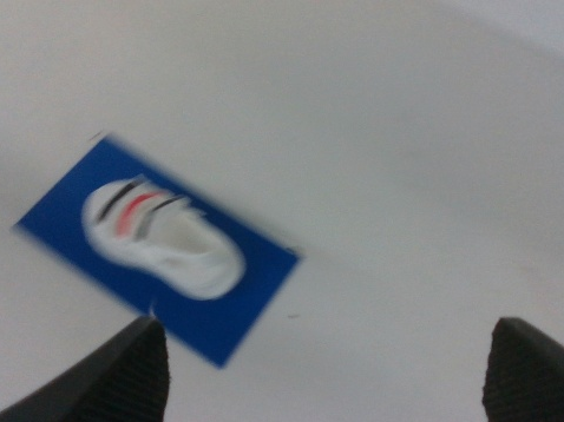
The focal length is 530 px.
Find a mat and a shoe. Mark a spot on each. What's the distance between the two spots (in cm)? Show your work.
Mat: at (242, 299), depth ≈ 38.3 cm
Shoe: at (159, 236), depth ≈ 35.7 cm
Difference across the image ≈ 7.1 cm
Depth difference = 38.3 - 35.7 = 2.6 cm
Straight-line distance = √(difference across the image² + depth difference²) = √(7.1² + 2.6²) = 7.6 cm
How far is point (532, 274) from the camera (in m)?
0.395
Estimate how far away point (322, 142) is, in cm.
44.9
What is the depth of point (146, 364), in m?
0.103
